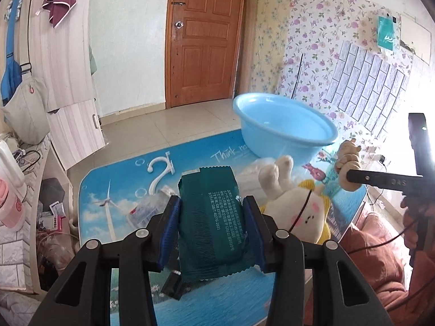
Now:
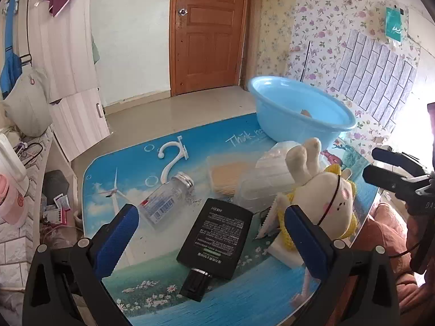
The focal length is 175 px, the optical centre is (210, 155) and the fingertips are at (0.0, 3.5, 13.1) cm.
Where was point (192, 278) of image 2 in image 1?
[172, 279]
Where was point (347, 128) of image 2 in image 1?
[329, 142]
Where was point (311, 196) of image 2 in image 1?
[280, 210]
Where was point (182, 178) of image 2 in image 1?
[166, 191]
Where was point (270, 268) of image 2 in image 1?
[244, 275]
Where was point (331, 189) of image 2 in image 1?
[299, 204]
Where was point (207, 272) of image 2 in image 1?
[185, 274]
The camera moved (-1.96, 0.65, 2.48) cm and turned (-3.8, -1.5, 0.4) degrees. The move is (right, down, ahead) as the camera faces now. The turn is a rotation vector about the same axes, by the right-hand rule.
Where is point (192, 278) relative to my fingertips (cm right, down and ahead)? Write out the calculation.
Same point in image 1: (172, 279)
Lens distortion: too large to triangulate
Estimated depth ≈ 13.7 cm
Right of the camera ≈ -1.8 cm
Down from the camera ≈ 11.9 cm
From the fingertips = (right, down, depth) − fingertips = (-1.8, 11.9, 13.7) − (0.0, 3.5, 13.1) = (-1.8, 8.4, 0.6) cm
Between the fingers? no
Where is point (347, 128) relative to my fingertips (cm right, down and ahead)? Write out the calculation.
Same point in image 1: (329, 142)
Lens distortion: too large to triangulate
Estimated depth ≈ 23.0 cm
Right of the camera ≈ 23.4 cm
Down from the camera ≈ -4.7 cm
From the fingertips = (right, down, depth) − fingertips = (23.4, -4.7, 23.0) − (0.0, 3.5, 13.1) = (23.4, -8.2, 9.9) cm
Between the fingers? no
